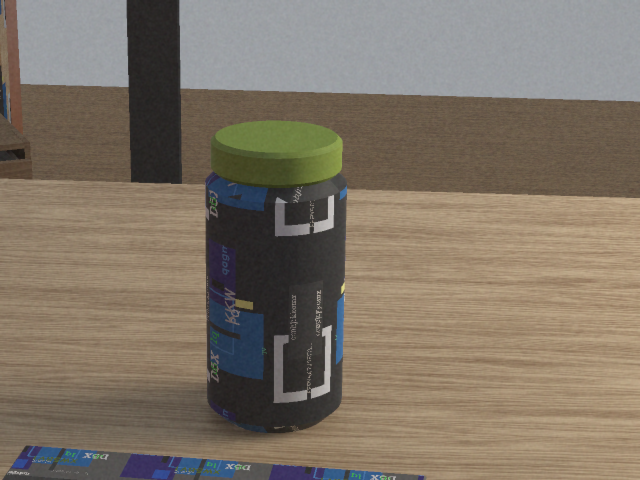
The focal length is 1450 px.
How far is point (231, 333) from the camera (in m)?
0.61
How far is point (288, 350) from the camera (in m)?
0.61
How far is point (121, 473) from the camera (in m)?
0.51
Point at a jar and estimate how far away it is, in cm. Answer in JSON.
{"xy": [275, 274], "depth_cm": 59.7}
